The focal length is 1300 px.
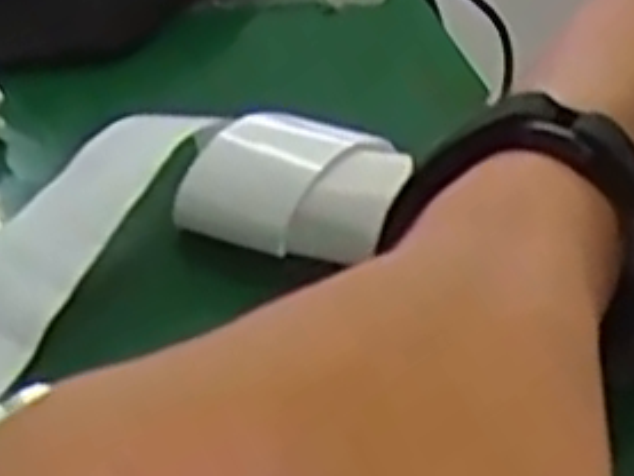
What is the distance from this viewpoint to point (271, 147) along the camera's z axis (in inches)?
12.92

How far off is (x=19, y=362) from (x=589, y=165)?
0.491 feet

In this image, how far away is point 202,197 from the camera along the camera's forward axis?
0.331m

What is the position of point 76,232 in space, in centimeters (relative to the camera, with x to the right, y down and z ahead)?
(-5.9, -0.1, 31.8)

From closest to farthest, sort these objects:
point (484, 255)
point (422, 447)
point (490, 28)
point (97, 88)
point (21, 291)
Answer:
point (422, 447)
point (484, 255)
point (21, 291)
point (97, 88)
point (490, 28)

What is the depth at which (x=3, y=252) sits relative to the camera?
1.051 feet

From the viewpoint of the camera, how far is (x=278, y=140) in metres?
0.332

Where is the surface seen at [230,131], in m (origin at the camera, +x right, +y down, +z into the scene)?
(-0.022, -0.027, 0.333)

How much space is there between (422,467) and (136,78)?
0.298 meters

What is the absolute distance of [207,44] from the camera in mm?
447

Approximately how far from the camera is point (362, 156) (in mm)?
333

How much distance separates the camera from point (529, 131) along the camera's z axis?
0.750 ft

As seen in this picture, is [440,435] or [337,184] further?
[337,184]

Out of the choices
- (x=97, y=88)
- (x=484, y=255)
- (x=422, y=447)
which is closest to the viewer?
(x=422, y=447)

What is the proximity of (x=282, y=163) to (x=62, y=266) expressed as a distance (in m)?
0.060

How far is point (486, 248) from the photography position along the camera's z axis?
18.5 cm

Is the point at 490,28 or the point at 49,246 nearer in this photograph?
the point at 49,246

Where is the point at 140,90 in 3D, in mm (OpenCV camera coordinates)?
(-60, -50, 440)

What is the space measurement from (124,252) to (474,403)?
0.609ft

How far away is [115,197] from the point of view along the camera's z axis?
31.9 cm

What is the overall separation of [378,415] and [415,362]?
0.011 m
